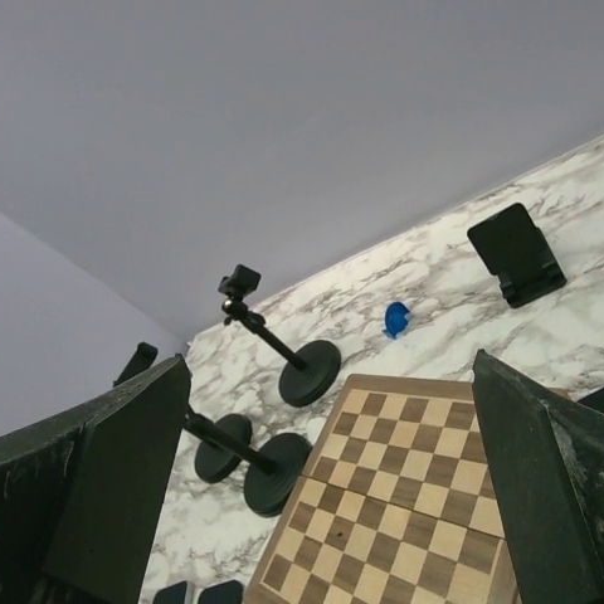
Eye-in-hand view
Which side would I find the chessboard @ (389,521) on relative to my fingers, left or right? Right.
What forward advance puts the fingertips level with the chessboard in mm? Approx. 66 millimeters.
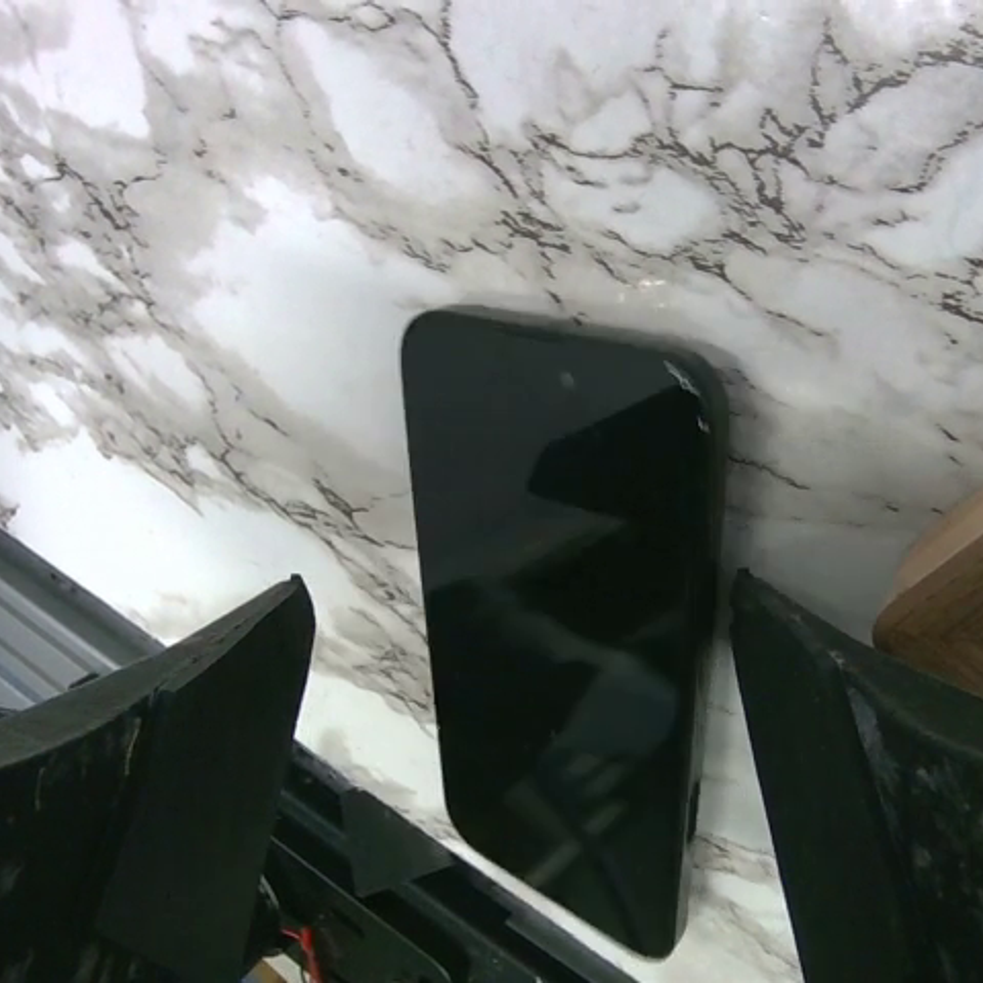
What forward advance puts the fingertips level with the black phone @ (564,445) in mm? Approx. 21 millimeters.
